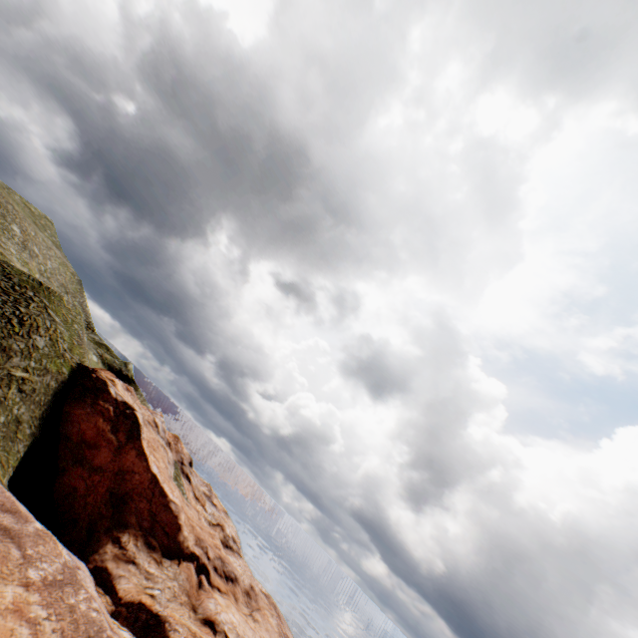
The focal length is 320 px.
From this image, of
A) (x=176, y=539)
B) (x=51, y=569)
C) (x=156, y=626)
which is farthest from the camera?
(x=176, y=539)

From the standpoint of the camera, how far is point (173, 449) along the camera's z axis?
50406 mm

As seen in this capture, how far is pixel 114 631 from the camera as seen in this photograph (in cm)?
1877

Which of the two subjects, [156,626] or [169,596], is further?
[169,596]

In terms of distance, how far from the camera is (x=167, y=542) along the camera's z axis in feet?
112

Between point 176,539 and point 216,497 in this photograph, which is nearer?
point 176,539

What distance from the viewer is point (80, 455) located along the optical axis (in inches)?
1298

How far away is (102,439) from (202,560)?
17750mm

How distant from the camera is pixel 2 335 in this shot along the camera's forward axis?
30.5m

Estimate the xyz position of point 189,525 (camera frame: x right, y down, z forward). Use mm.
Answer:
(-15113, 24215, 37344)

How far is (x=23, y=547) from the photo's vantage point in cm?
1859

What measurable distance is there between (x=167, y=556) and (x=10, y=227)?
59.5 m

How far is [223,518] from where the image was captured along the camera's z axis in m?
53.0

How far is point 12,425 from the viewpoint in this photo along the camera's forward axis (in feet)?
93.0

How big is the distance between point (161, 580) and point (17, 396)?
22.1 metres

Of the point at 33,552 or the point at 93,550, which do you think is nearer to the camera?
the point at 33,552

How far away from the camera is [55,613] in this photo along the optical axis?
17.0m

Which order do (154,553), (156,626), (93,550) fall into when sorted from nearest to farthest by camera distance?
(156,626)
(93,550)
(154,553)

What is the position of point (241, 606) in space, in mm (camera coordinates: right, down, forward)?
(-9233, 34372, 38125)

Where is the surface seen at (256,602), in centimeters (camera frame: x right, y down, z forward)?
(-790, 3595, 4044)

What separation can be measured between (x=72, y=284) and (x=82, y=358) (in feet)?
129

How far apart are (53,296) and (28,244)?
2757 cm

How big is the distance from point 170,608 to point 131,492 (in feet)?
36.5
